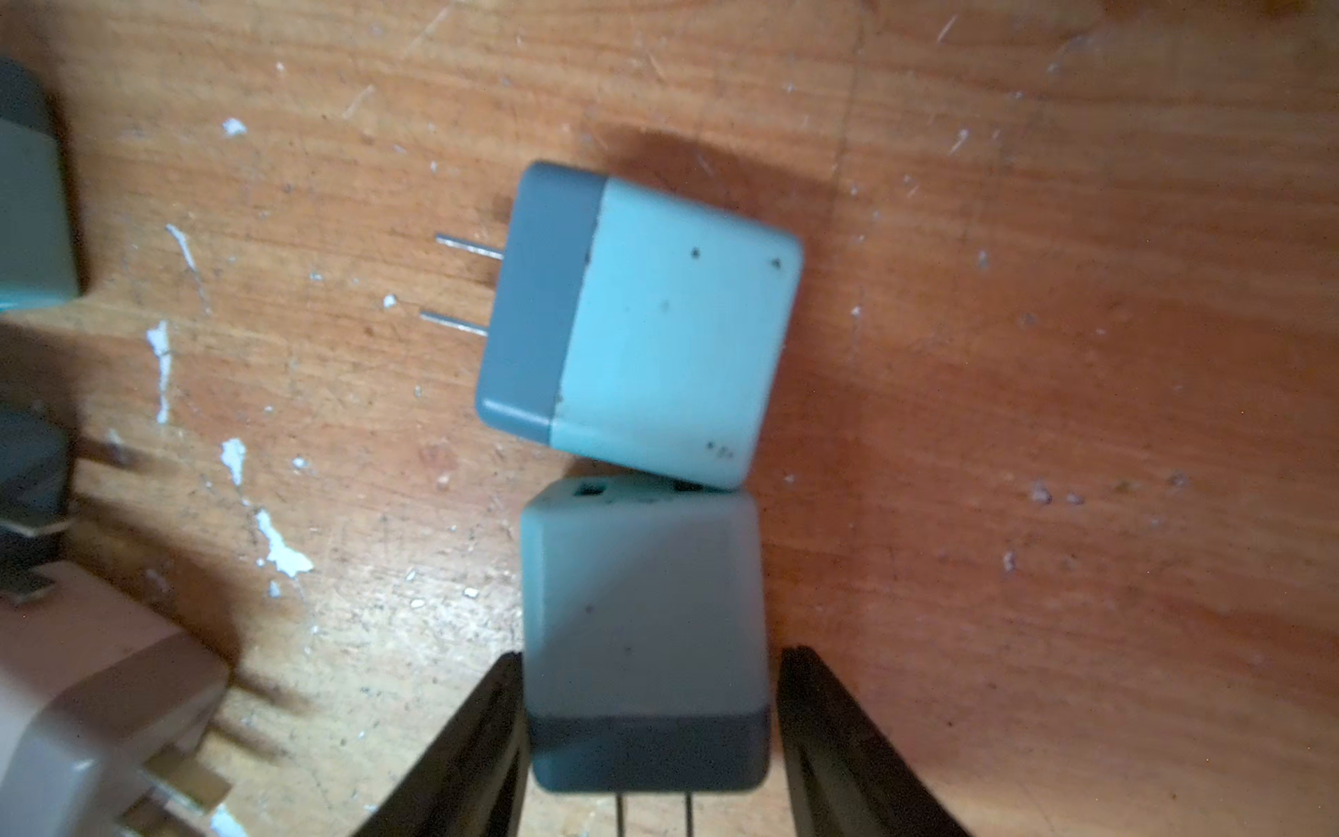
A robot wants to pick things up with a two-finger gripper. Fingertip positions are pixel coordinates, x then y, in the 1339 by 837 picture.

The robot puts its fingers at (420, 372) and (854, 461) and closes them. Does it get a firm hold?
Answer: Yes

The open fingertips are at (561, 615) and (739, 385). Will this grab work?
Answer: No

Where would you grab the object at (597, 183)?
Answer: [[460, 453], [808, 474]]

